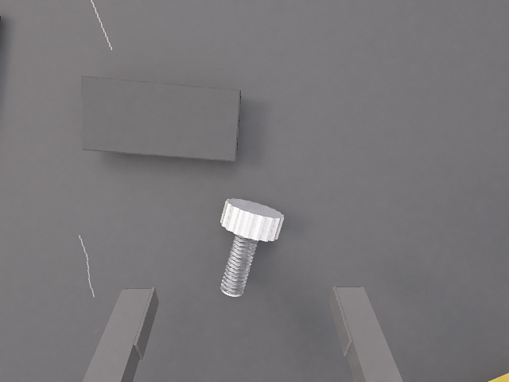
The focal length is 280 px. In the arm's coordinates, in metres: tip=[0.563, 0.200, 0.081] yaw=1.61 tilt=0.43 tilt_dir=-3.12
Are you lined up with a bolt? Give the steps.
Bolt: at (242, 249)
Where the gripper would land: (243, 254)
Error right in the picture: about -0.001 m
Error up in the picture: about 0.004 m
Picture right, in the arm's axes = (cos(yaw), sin(yaw)) = (cos(1.61), sin(1.61)) = (-0.039, 0.999)
Picture up, in the arm's axes = (-sin(yaw), cos(yaw)) = (-0.999, -0.039)
Move = error right * picture right + error up * picture up = -0.001 * (-0.039, 0.999) + 0.004 * (-0.999, -0.039) = (-0.004, -0.001) m
New position = tip + move = (0.563, 0.200) + (-0.004, -0.001) = (0.559, 0.199) m
Length of the move = sqrt((-0.004)^2 + (-0.001)^2) = 0.004 m
Lined up (within 0.02 m)? 0.004 < 0.02, so yes
